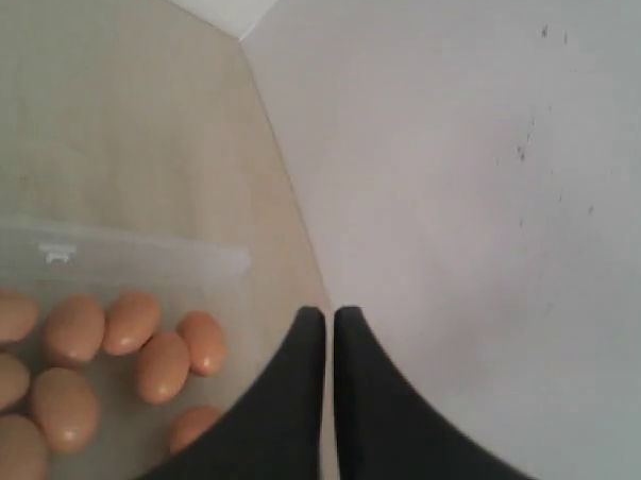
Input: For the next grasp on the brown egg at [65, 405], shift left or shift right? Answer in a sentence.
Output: The brown egg at [65, 405] lies to the gripper's left.
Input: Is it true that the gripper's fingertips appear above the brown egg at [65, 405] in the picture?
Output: Yes.
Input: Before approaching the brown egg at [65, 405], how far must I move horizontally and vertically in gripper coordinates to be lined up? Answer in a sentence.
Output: Aligning the claw with the brown egg at [65, 405] in the tool frame takes 0.184 m left and 0.185 m down.
